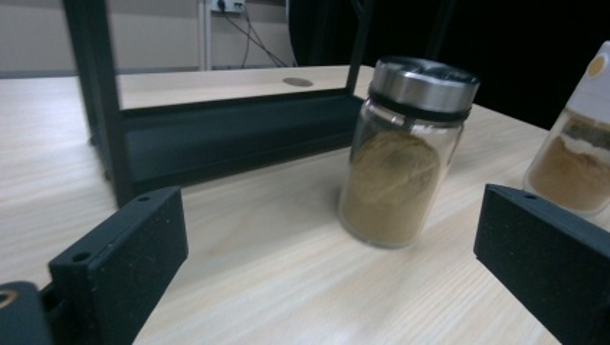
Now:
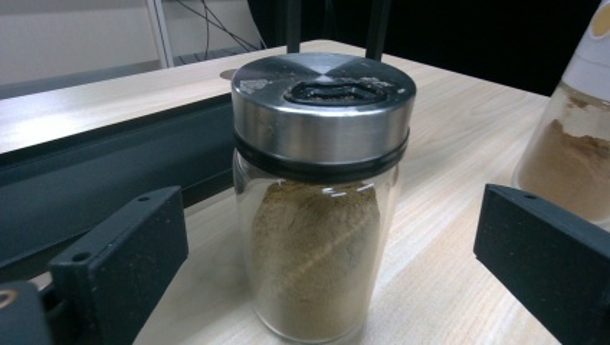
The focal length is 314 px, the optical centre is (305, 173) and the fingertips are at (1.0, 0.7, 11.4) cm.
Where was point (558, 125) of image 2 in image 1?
[561, 141]
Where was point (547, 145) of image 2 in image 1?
[551, 155]
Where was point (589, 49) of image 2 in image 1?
[586, 85]
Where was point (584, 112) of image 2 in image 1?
[581, 131]
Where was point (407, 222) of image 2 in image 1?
[444, 195]
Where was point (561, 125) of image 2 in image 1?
[564, 141]
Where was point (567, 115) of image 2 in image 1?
[568, 133]
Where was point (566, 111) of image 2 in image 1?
[568, 129]
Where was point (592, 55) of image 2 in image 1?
[588, 88]
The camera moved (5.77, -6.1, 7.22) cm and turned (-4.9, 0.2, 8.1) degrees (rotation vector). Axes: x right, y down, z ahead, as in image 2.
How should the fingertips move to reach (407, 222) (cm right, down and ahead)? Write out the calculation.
In image 1: (444, 195)
Lens distortion: small
Without the rotation = (444, 195) rotated by (4.9, -0.2, -8.1) degrees = (443, 148)
Disparity in y = 148 - 222 = -74 px
Pixels from centre = 148 - 173 = -25 px
Depth = (focal length · move down - pixels from centre · move ahead) / disparity = (314 · (-6.1) - (-25) · 7.22) / (-74) = (-1915.4 - (-180.5)) / (-74) = -1734.9 / (-74) = 23.4 cm
Right of the camera = (x - centre x) · depth / focal length = (407 - 305) · 23.4 / 314 = 7.6 cm
Down from the camera = (y - centre y) · depth / focal length = (222 - 173) · 23.4 / 314 = 3.7 cm
From the fingertips = (right, down, depth) - fingertips = (7.6, 3.7, 23.4) - (1.0, 0.7, 11.4) = (6.6, 3.0, 12.0) cm
Is that point where the fingertips would close? no
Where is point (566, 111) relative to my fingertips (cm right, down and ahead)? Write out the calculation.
In image 1: (568, 129)
Lens distortion: small
Without the rotation = (568, 129) rotated by (4.9, -0.2, -8.1) degrees = (561, 64)
Disparity in y = 64 - 111 = -47 px
Pixels from centre = 64 - 173 = -109 px
Depth = (focal length · move down - pixels from centre · move ahead) / disparity = (314 · (-6.1) - (-109) · 7.22) / (-47) = (-1915.4 - (-786.98)) / (-47) = -1128.42 / (-47) = 24.0 cm
Right of the camera ≈ 20.2 cm
Down from the camera ≈ -4.8 cm
From the fingertips = (right, down, depth) - fingertips = (20.2, -4.8, 24.0) - (1.0, 0.7, 11.4) = (19.2, -5.5, 12.6) cm
Is that point where the fingertips would close? no
